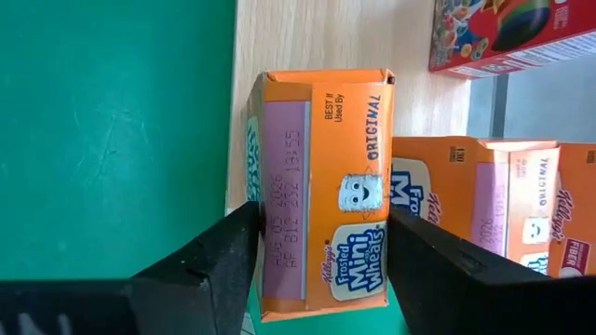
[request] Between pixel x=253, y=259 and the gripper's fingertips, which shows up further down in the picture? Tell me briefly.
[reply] Pixel x=253, y=259 is further down in the picture.
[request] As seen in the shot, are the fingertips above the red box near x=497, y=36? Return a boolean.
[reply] False.
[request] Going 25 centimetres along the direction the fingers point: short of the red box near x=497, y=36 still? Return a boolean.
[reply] false
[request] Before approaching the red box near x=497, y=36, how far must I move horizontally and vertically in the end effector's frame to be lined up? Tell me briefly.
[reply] You'd move 11 centimetres to the right and 6 centimetres up.
